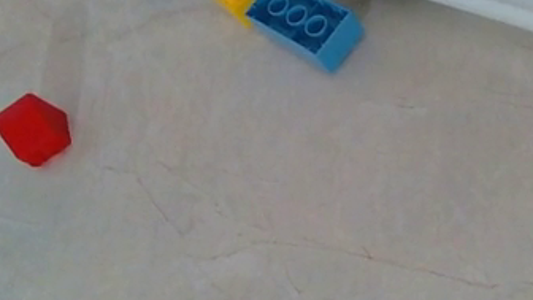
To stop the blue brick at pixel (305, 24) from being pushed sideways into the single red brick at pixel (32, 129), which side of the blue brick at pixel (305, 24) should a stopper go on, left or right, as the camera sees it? left
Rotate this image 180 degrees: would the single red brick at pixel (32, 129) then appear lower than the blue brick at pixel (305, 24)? no
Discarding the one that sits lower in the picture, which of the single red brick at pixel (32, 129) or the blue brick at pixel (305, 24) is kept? the blue brick
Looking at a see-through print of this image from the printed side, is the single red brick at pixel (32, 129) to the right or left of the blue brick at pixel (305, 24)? left
